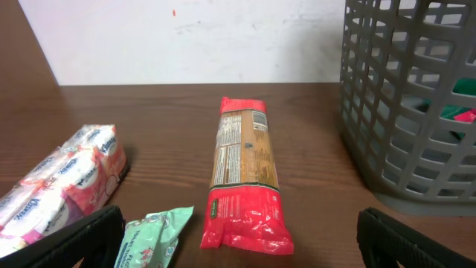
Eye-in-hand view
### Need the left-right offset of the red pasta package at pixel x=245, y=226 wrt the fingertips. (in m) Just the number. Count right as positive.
+0.007

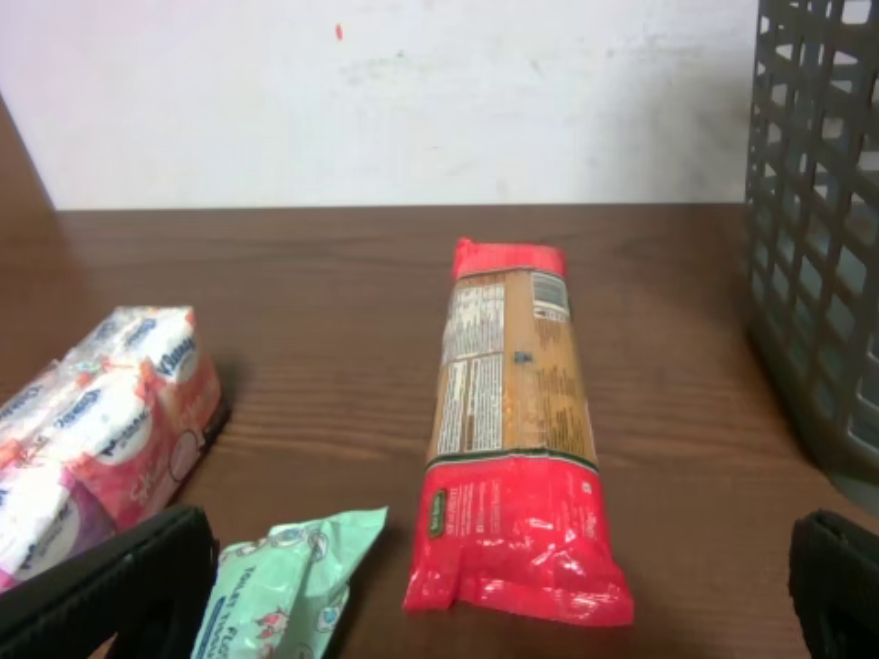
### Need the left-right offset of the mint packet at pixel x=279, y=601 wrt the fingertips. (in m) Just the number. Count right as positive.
-0.077

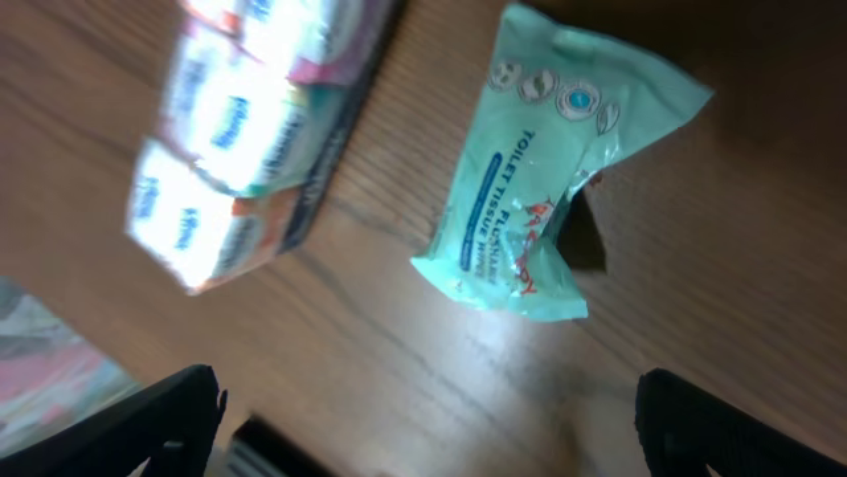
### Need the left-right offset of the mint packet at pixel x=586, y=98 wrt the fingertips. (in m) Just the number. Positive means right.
+0.055

